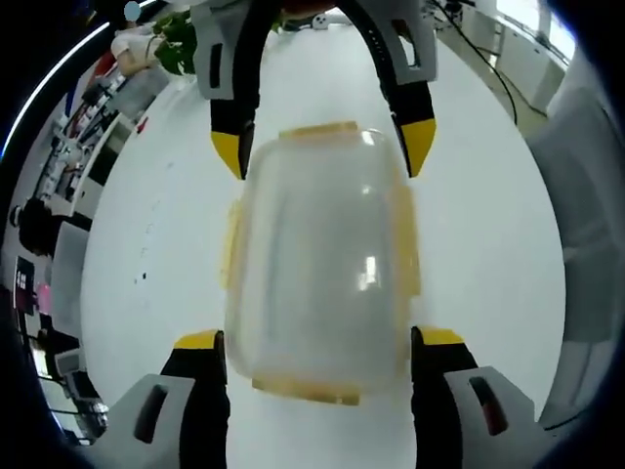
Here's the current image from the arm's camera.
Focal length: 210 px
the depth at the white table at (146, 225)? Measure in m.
Approx. 0.27 meters.

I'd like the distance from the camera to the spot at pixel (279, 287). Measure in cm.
Approx. 18 centimeters.

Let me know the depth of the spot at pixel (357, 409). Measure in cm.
Approx. 13 centimeters.

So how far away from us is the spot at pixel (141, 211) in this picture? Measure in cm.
Approx. 29 centimeters.

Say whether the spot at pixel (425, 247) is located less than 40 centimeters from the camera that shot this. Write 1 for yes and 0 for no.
1

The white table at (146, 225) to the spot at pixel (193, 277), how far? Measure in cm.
Approx. 18 centimeters.

